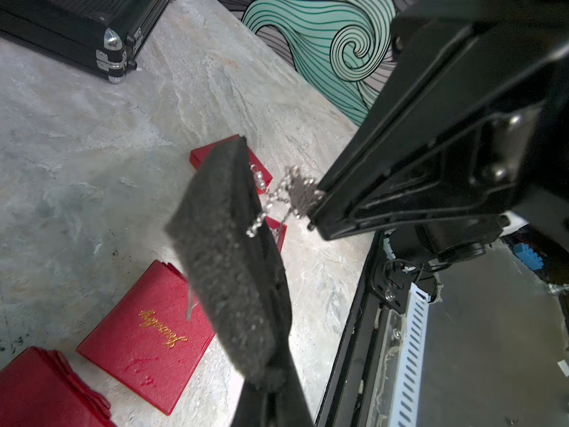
range to the flat red lid located at (149, 332) (cm) = 19
Euclidean the flat red lid located at (149, 332)–the spot at (54, 100) (cm) = 29
distance the spot at (314, 205) to the spot at (48, 54) (cm) = 42
